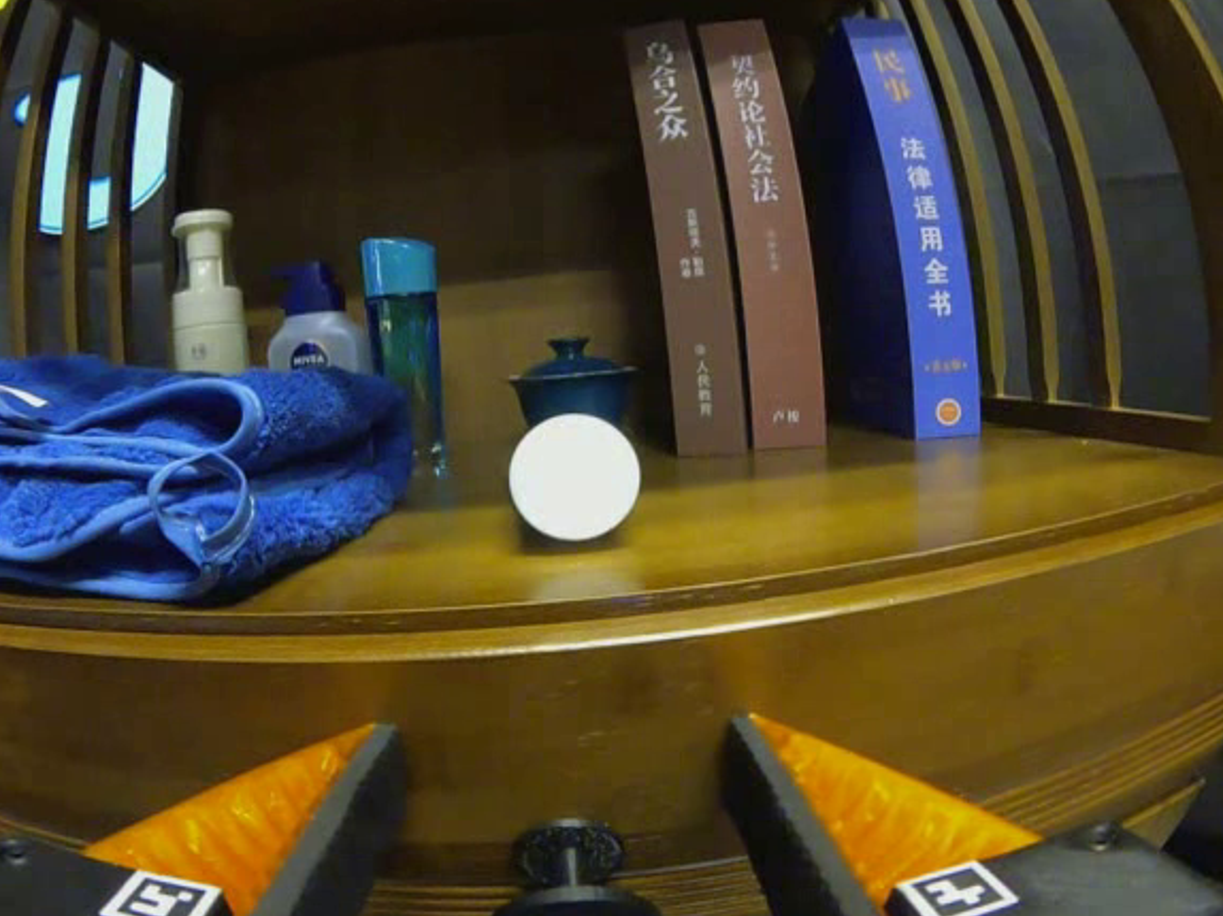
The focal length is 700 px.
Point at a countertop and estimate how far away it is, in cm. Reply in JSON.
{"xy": [842, 525], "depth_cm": 18.1}
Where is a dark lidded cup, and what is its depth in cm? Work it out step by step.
Location: (578, 386)
Endpoints: (512, 381), (633, 381)
Apparent span = 633 − 512 = 121 px
Real span ≈ 6.6 cm
Depth = focal length × real span ÷ apparent span = 700 × 6.6 ÷ 121 = 38.2 cm
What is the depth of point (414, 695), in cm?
13.0
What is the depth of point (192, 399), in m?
0.19
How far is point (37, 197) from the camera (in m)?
0.27
